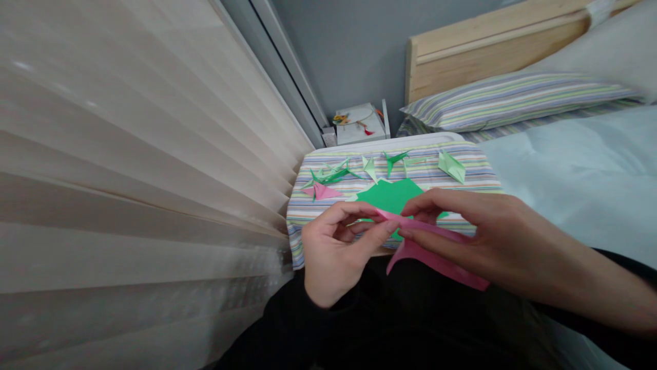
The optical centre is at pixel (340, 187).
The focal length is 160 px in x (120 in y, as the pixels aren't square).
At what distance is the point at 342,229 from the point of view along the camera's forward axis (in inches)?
7.34

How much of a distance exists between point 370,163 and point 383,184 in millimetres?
79

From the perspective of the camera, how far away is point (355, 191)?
0.417 m

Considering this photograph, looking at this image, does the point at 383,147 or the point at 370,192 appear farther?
the point at 383,147

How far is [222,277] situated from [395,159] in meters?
0.498

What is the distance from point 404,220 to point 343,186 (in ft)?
0.963

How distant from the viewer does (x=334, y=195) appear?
42.6 cm

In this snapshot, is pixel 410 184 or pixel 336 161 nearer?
pixel 410 184

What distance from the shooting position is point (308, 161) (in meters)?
0.551

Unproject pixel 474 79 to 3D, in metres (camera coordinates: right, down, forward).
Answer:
(0.739, -0.791, 0.900)

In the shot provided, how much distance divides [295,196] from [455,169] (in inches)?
16.38

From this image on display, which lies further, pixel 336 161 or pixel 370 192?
pixel 336 161

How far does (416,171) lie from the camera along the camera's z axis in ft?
1.377

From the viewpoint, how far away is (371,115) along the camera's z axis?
920 mm

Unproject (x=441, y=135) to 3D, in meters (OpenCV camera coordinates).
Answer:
(0.310, -0.213, 0.503)

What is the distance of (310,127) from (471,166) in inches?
29.22

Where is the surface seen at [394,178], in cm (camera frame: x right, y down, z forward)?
(13.9, -3.0, 42.4)

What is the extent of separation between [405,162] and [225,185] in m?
0.409

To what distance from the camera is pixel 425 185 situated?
0.388 metres

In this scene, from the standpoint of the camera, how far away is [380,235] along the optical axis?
14.2 cm

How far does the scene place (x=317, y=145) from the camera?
2.949ft
